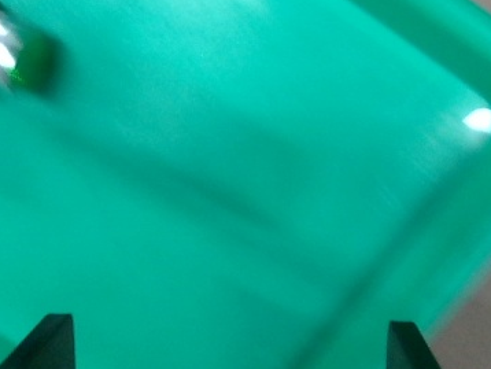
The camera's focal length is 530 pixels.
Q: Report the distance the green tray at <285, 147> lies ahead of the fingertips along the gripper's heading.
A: Roughly 6.0cm
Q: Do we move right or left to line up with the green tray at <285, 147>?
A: Right
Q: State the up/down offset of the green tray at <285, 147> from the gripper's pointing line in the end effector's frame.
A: 5.8cm up
